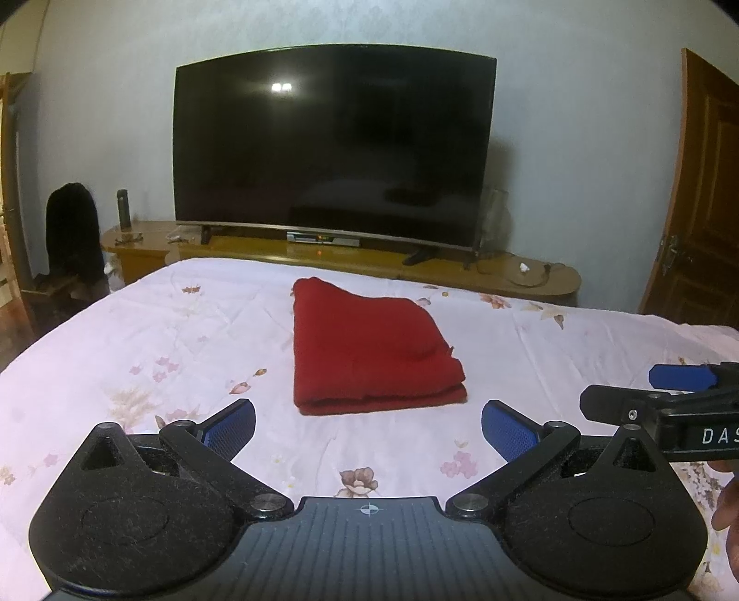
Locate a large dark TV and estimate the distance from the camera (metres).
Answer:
(333, 148), 1.031 metres

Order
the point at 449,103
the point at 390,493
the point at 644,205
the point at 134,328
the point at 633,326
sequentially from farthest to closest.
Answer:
the point at 644,205, the point at 449,103, the point at 633,326, the point at 134,328, the point at 390,493

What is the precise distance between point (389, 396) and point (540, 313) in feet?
1.516

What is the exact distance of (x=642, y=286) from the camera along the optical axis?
125.7 cm

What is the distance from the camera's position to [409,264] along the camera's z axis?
1.113 m

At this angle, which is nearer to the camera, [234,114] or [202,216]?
[234,114]

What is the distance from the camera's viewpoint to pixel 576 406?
1.443 ft

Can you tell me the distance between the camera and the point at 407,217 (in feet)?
3.683

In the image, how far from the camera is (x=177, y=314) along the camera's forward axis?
20.80 inches

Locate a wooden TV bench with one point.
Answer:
(530, 277)

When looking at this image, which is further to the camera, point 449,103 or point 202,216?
point 202,216

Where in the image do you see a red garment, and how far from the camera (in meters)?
(369,351), 0.447 meters

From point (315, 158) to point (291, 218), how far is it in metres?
0.230

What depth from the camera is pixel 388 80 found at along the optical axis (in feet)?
2.960

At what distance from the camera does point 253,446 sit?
0.327 meters

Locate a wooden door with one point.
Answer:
(702,194)

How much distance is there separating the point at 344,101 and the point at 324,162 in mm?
217

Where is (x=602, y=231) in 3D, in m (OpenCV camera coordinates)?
(0.995, -0.351, 1.221)

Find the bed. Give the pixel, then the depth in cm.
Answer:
(138, 351), 42.2 cm

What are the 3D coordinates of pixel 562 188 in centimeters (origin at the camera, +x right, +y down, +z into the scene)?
(78.1, -50.8, 119.5)

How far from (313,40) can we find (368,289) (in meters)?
1.152

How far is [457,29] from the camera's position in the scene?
3.226 feet
